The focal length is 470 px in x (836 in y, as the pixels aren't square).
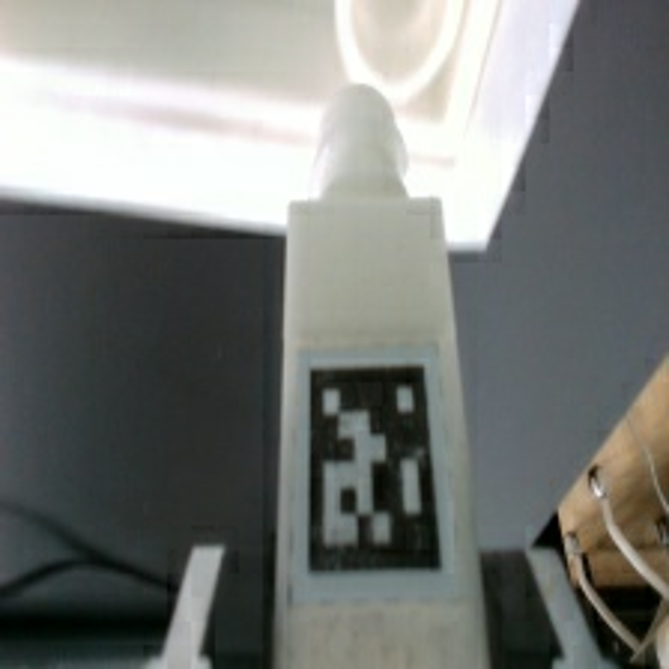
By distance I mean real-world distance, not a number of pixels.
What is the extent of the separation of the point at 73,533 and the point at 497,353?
263 mm

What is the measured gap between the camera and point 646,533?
224.0 cm

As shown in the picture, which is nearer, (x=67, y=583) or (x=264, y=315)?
(x=264, y=315)

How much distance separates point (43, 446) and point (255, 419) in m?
0.11

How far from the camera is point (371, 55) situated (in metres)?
0.14

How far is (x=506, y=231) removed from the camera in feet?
0.65

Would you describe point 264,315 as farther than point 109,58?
Yes

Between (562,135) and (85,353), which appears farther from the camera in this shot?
(85,353)

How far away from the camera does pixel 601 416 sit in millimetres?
278

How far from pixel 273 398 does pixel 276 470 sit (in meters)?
0.04

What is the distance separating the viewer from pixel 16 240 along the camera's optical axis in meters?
0.18

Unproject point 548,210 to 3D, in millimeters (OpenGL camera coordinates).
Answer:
(86, 27, -195)

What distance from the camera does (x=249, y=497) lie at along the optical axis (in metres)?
0.29

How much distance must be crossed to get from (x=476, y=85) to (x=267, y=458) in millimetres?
180

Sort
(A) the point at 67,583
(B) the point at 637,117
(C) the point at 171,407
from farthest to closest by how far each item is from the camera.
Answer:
(A) the point at 67,583
(C) the point at 171,407
(B) the point at 637,117

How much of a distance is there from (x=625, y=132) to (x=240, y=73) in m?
0.14

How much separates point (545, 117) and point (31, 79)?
0.555ft

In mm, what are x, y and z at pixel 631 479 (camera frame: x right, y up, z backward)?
(1256, -363, -2035)

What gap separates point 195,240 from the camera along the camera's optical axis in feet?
0.62

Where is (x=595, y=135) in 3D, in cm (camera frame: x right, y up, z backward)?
(9.7, 4.1, -17.8)

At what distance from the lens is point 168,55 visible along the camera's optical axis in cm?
14.0

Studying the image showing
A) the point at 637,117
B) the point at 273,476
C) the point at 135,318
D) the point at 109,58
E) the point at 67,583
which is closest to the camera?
the point at 109,58

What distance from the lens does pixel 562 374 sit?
0.25 metres
